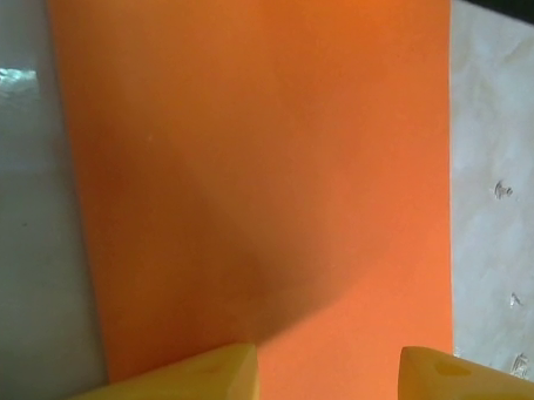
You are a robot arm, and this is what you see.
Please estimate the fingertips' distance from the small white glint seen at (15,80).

7.3 cm

